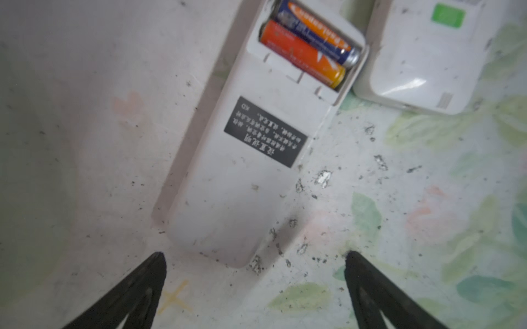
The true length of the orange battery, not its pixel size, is 44 millimeters.
